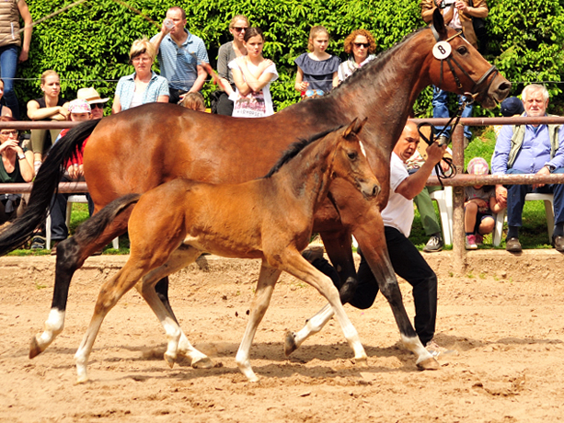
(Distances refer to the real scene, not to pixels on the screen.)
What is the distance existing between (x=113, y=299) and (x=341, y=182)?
72.6 inches

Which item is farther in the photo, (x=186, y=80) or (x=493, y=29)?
(x=493, y=29)

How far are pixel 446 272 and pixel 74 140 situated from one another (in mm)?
5225

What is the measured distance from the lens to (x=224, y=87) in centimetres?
1619

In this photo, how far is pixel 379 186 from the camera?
365 inches

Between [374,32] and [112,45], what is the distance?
3490mm

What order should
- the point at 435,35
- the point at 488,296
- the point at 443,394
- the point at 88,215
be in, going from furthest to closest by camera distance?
the point at 88,215 > the point at 488,296 > the point at 435,35 > the point at 443,394

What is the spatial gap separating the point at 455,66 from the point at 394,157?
819 millimetres

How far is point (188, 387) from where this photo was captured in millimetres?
9311

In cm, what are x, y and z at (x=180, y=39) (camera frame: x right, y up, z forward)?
(-110, 187, 1656)

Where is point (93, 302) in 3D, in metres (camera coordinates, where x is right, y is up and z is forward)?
(-1.84, -0.89, 14.93)

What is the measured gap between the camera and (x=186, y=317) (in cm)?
1351

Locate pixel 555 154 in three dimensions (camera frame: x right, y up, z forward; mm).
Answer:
(2855, 601, 15959)

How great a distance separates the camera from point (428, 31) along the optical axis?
11393 millimetres

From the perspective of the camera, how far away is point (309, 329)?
1024cm

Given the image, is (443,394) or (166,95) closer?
(443,394)

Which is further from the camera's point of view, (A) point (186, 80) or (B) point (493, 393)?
(A) point (186, 80)

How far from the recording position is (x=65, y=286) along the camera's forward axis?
10.2 m

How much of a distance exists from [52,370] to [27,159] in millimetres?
6070

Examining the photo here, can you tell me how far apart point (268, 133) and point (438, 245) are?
16.2 feet

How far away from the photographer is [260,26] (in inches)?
805

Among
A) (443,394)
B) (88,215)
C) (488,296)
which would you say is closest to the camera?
(443,394)

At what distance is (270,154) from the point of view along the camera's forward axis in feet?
36.0
